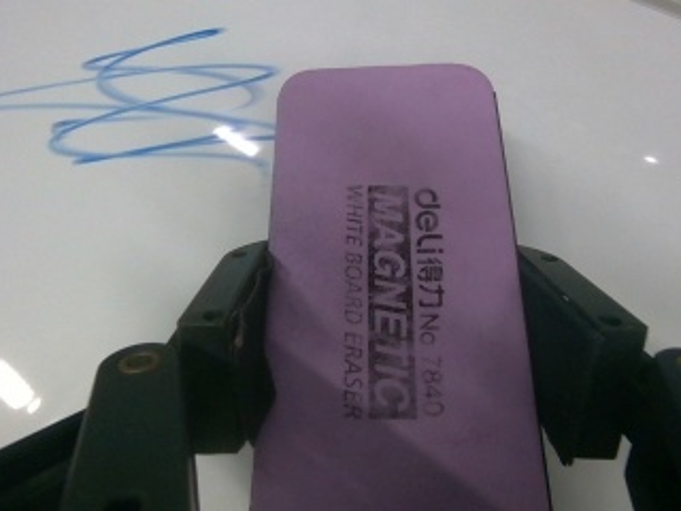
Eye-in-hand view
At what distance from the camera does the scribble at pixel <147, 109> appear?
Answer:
About 14.3 cm
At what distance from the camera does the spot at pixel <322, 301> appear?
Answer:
About 8.6 cm
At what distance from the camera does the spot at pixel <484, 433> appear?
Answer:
About 7.6 cm
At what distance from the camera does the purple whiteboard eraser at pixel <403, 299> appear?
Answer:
About 8.4 cm
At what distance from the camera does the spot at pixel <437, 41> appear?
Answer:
About 14.8 cm
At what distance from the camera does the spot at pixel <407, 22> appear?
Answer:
About 15.1 cm
